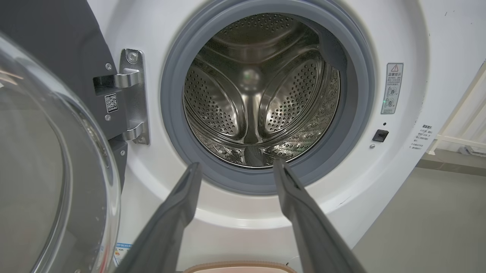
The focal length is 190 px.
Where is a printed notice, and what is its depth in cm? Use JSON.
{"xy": [393, 67], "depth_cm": 25.6}
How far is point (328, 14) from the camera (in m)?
0.217
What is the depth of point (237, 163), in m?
0.401
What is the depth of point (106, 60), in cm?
18.3
